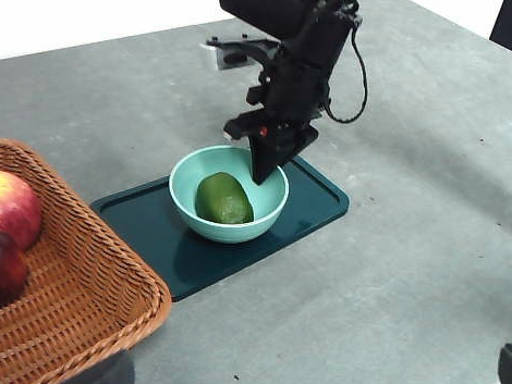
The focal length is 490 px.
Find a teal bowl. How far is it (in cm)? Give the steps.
Pixel: (268, 198)
Edge pixels: (176, 166), (275, 220)
Span in pixels = √((275 − 176)² + (220 − 166)²) = 113 px
Actual span ≈ 12.1 cm
Distance = focal length × actual span ÷ span in pixels = 490 × 12.1 ÷ 113 = 52.5 cm
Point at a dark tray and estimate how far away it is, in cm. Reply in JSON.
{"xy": [191, 262], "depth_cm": 50.7}
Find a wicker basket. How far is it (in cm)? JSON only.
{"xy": [94, 300], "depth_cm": 44.7}
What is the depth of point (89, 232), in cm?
44.3
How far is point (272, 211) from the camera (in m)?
0.543
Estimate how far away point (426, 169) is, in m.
0.696
